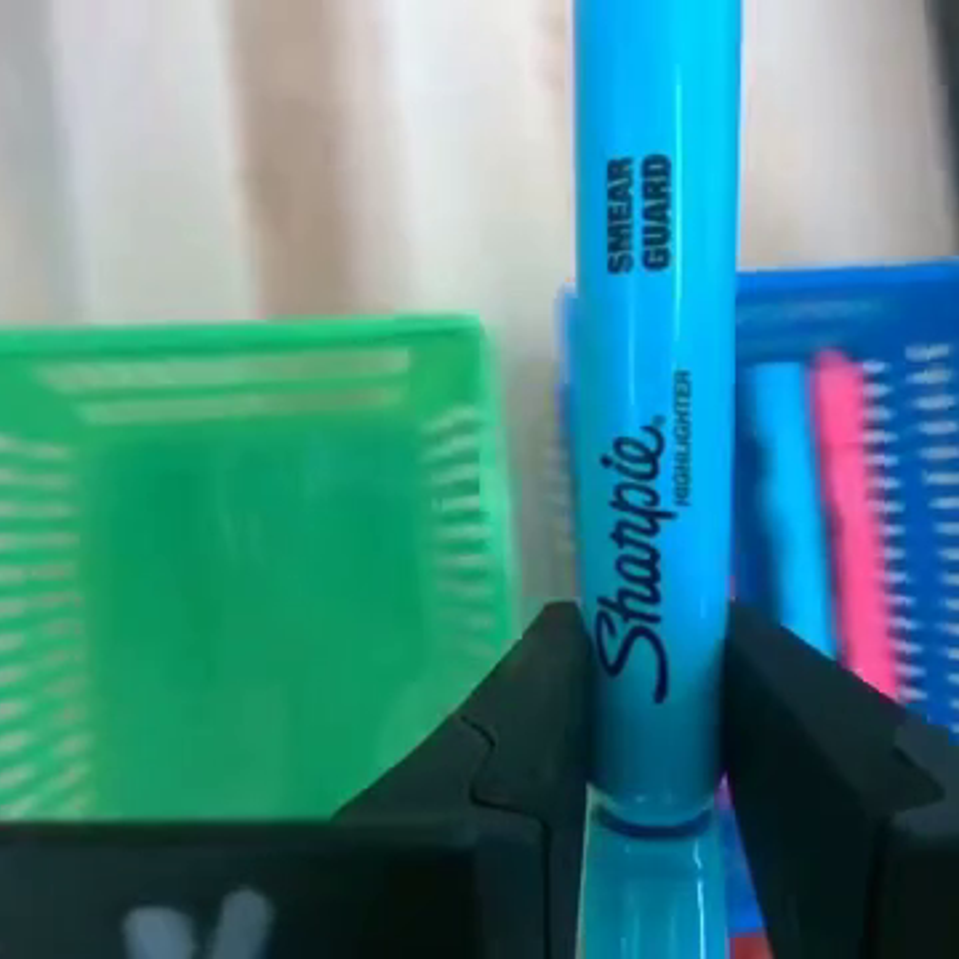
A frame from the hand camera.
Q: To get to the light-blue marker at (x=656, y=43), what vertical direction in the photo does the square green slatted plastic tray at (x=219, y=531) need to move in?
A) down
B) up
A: B
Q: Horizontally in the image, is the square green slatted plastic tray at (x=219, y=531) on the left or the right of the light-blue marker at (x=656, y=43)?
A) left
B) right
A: A
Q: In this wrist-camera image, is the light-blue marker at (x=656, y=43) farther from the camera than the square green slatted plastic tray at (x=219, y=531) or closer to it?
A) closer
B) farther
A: A
